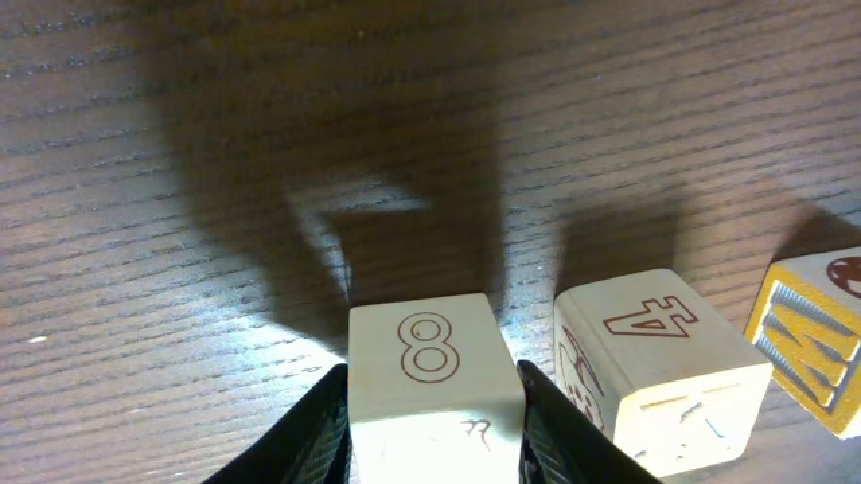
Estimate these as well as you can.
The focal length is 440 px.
Operator: Estimate the sideways and vertical offset of the yellow-topped block from the gripper's line of sight.
Robot: Right: 8.9 cm / up: 0.9 cm.
Operator: Distance from the jaw tips to the yellow-topped block along the approach axis?
Robot: Approximately 1.3 cm.
